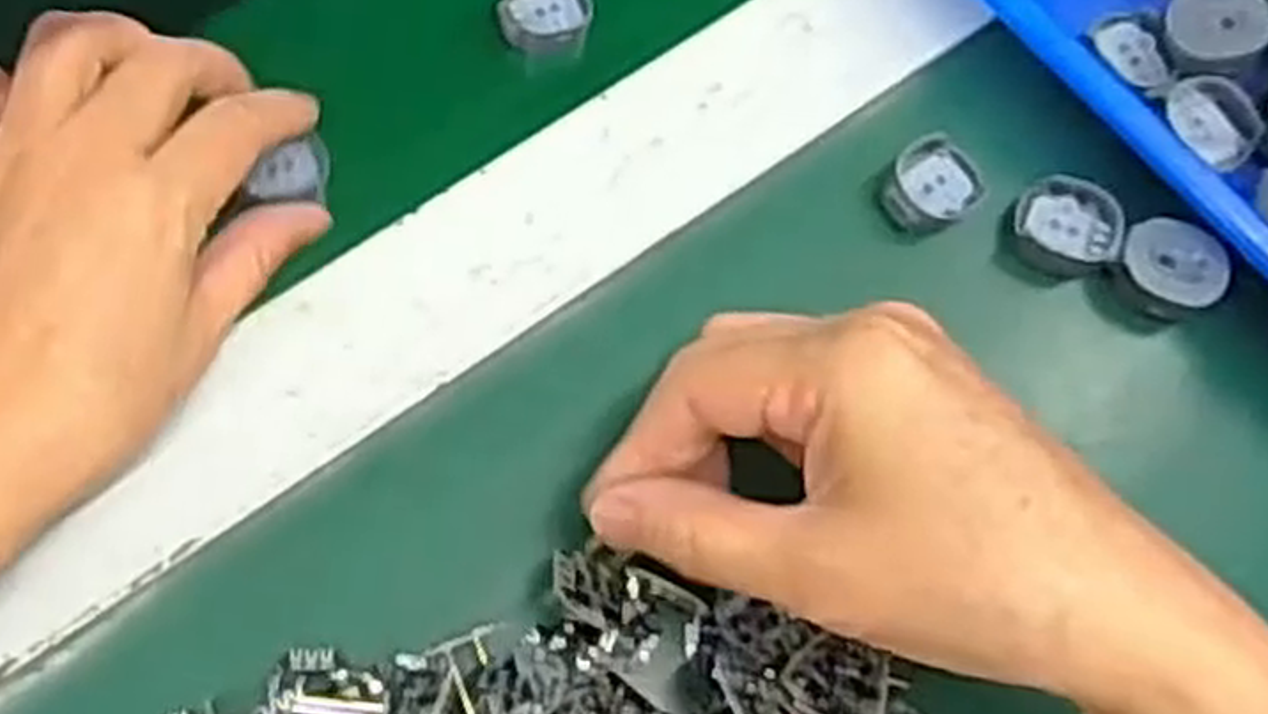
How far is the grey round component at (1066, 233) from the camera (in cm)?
40.9
